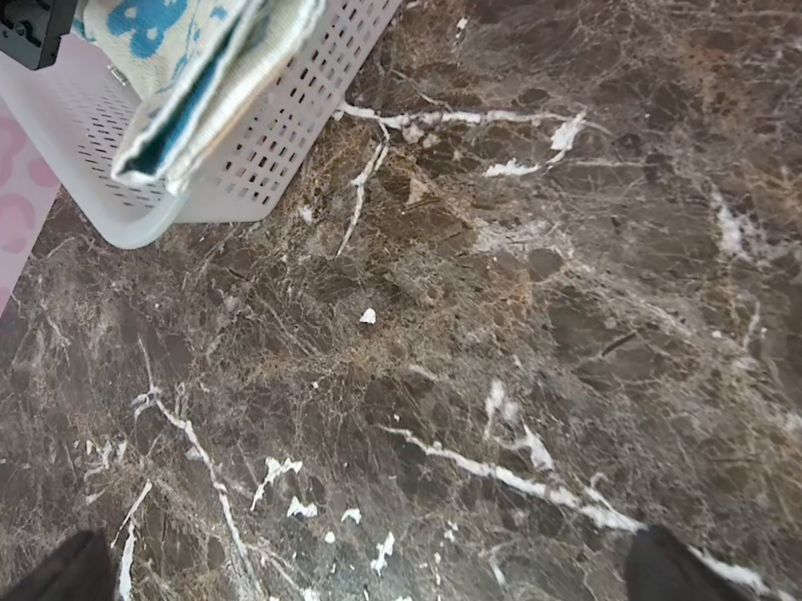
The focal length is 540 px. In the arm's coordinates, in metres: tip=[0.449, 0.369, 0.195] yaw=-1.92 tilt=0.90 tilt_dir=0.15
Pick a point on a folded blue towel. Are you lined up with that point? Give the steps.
Folded blue towel: at (200, 13)
Spot straight below the gripper: (565, 474)
Error right in the image ≈ -0.113 m
Error up in the image ≈ 0.189 m
Image right, in the arm's axes = (cos(yaw), sin(yaw)) = (cos(-1.92), sin(-1.92)) = (-0.342, -0.940)
Image up, in the arm's axes = (-sin(yaw), cos(yaw)) = (0.940, -0.342)
Move = error right · image right + error up · image up = -0.113 · (-0.342, -0.940) + 0.189 · (0.940, -0.342) = (0.216, 0.042) m
Target = tip + move = (0.449, 0.369) + (0.216, 0.042) = (0.665, 0.411) m
Distance to move = √(0.216² + 0.042²) = 0.220 m
Lined up (within 0.02 m)? 0.220 ≥ 0.02, so no
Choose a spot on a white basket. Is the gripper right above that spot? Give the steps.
White basket: at (350, 46)
Spot straight below the gripper: (565, 474)
Error right in the image ≈ -0.093 m
Error up in the image ≈ 0.225 m
Image right, in the arm's axes = (cos(yaw), sin(yaw)) = (cos(-1.92), sin(-1.92)) = (-0.342, -0.940)
Image up, in the arm's axes = (-sin(yaw), cos(yaw)) = (0.940, -0.342)
Move = error right · image right + error up · image up = -0.093 · (-0.342, -0.940) + 0.225 · (0.940, -0.342) = (0.243, 0.010) m
Target = tip + move = (0.449, 0.369) + (0.243, 0.010) = (0.692, 0.379) m
Distance to move = √(0.243² + 0.010²) = 0.243 m
Lined up (within 0.02 m)? 0.243 ≥ 0.02, so no
